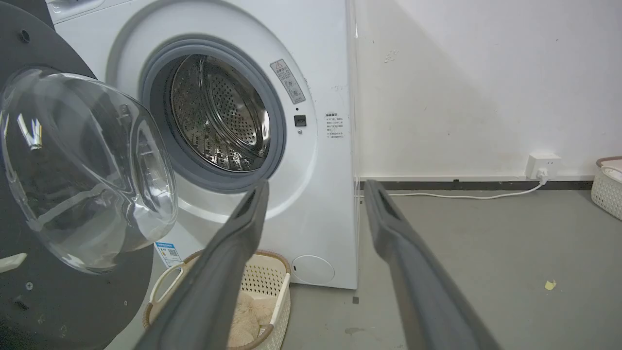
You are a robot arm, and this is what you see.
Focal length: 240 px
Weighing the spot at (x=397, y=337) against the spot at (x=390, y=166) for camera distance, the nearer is the spot at (x=397, y=337).
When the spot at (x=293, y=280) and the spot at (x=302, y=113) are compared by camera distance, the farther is the spot at (x=293, y=280).
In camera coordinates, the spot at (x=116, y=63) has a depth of 48.7 centimetres.
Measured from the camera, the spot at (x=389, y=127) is 95.1 centimetres away.
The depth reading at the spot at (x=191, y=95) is 64.7 centimetres.
